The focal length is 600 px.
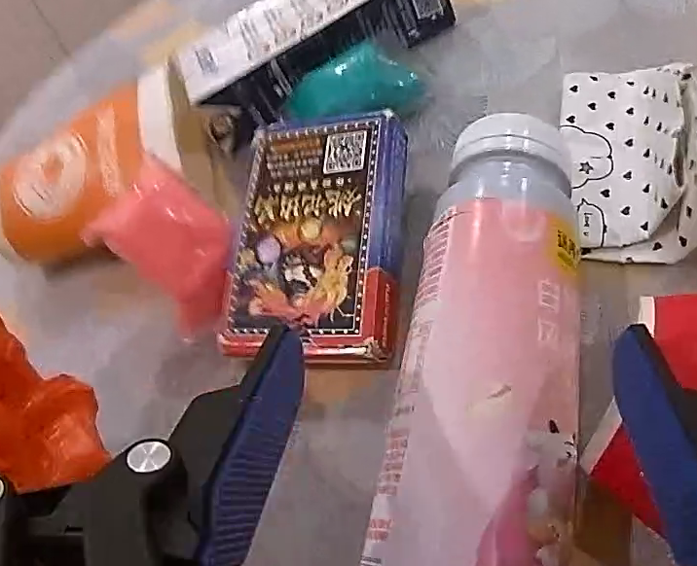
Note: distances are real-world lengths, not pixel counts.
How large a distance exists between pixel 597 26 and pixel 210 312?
0.703 ft

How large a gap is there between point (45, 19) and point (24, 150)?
3.534 feet

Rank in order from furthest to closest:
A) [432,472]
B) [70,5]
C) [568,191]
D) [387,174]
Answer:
[70,5] > [387,174] > [568,191] > [432,472]

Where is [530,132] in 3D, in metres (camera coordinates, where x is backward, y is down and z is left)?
(-0.173, -0.046, -0.055)

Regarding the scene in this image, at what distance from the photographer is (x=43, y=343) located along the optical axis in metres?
0.274

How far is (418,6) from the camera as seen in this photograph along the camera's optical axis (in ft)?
0.859

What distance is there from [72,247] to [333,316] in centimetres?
14.9

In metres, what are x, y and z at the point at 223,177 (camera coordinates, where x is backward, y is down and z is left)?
(-0.284, -0.049, 0.061)

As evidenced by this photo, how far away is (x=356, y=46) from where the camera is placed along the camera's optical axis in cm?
25.4

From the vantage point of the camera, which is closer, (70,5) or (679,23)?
(679,23)

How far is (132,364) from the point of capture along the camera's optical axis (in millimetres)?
246

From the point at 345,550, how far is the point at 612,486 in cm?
8.6

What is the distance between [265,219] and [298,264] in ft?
0.085

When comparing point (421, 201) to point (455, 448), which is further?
point (421, 201)

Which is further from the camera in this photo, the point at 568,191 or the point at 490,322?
the point at 568,191

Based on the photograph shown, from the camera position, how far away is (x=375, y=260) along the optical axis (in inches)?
7.89

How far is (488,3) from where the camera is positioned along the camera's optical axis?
0.910 ft

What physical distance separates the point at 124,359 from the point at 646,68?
254 mm

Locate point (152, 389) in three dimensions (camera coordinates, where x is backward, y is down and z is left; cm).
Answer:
(-23.5, 4.5, 8.1)

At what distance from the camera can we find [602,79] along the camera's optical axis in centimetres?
21.8

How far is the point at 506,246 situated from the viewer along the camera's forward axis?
0.152 meters

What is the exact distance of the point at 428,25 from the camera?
0.893 feet

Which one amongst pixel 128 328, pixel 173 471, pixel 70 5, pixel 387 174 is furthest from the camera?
pixel 70 5
